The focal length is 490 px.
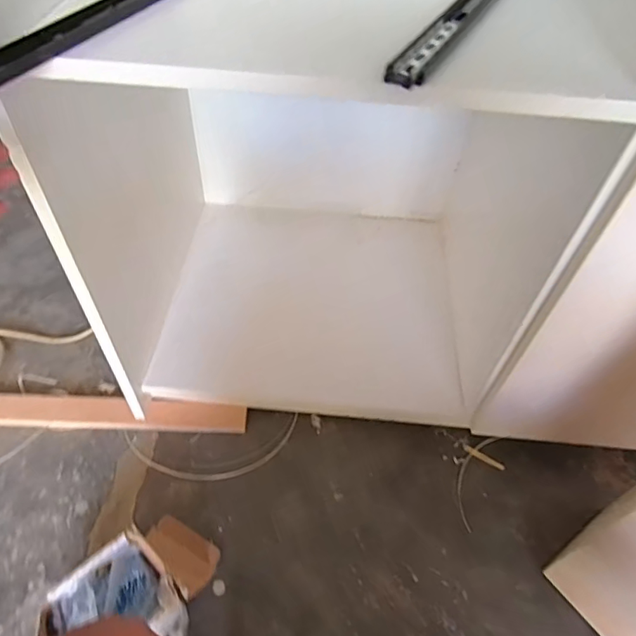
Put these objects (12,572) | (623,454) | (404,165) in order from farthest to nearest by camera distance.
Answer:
(404,165)
(623,454)
(12,572)

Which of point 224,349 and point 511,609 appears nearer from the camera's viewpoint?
point 511,609

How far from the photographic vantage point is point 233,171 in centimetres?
106.3

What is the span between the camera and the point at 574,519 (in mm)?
845

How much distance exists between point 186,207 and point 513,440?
30.70 inches

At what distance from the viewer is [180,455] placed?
84.2 cm

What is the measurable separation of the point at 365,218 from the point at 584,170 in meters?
0.462

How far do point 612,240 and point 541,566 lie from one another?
1.660ft

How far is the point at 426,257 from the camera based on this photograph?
3.486ft

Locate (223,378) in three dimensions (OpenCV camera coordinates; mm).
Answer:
(-175, 111, 912)

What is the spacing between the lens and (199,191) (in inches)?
42.63

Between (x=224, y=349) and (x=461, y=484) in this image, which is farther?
(x=224, y=349)

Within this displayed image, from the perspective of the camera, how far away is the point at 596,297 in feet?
2.384

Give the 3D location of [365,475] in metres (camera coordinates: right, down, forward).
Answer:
(0.079, 0.264, 0.840)

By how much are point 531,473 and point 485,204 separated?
1.681 feet

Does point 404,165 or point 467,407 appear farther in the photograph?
point 404,165

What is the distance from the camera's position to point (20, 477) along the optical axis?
80.8cm

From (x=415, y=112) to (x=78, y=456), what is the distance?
87.7cm

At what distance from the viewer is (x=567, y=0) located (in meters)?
0.557

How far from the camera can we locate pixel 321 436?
0.876 metres

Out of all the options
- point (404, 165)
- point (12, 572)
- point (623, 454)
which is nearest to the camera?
point (12, 572)

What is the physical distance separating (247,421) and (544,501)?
522 millimetres

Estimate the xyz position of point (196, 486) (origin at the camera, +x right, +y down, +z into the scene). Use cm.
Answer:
(-20.0, 27.6, 81.3)
